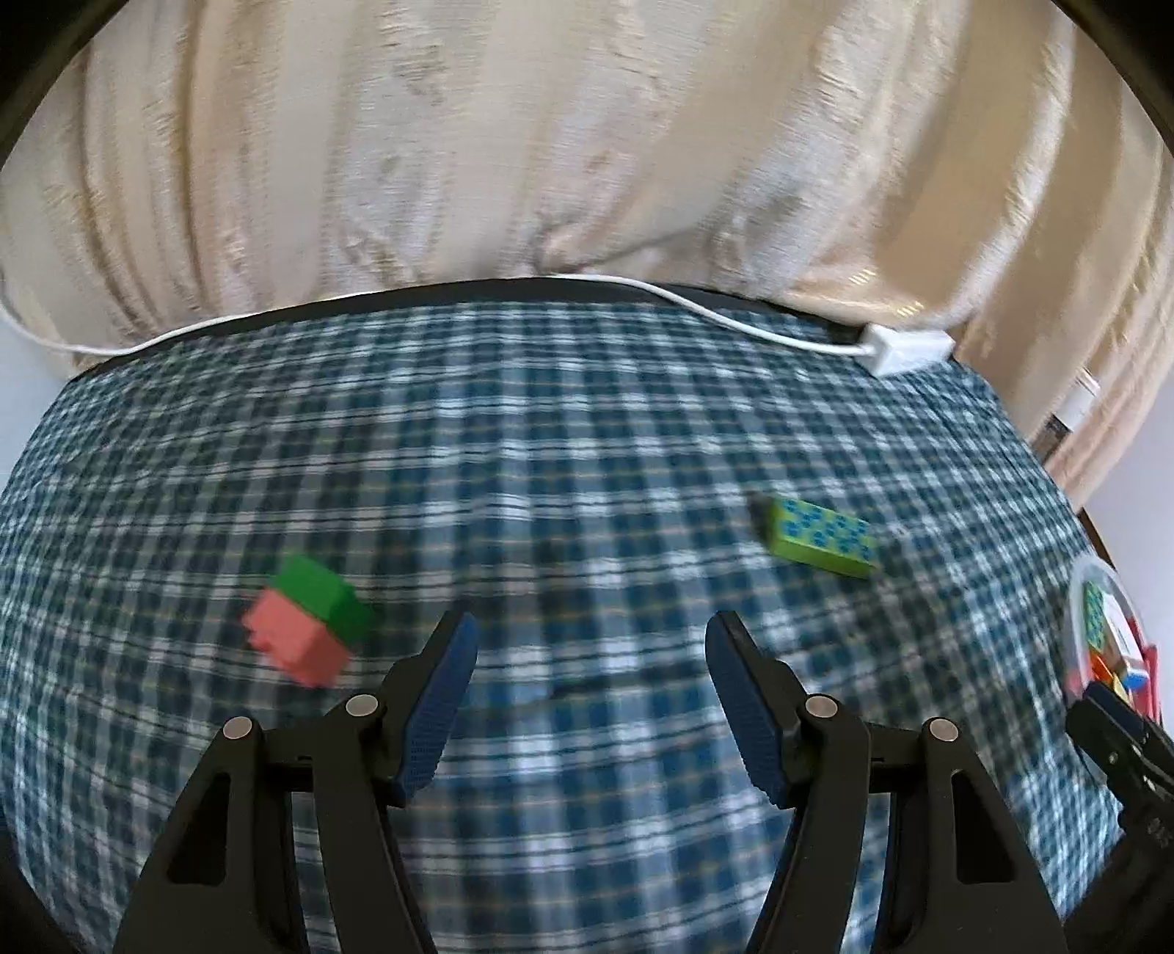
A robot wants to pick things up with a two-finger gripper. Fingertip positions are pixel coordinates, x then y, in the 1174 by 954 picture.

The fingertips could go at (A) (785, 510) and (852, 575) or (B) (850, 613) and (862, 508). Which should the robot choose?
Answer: B

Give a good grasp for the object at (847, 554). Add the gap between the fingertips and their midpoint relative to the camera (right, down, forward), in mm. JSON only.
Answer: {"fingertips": [[811, 499], [827, 592]], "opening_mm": 62, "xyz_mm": [123, 24, 219]}

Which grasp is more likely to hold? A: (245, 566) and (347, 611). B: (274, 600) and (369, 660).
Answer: B

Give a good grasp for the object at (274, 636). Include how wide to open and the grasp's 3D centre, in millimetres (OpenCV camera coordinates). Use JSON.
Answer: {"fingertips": [[251, 651], [394, 607]], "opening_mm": 71, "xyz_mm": [-111, 55, 156]}

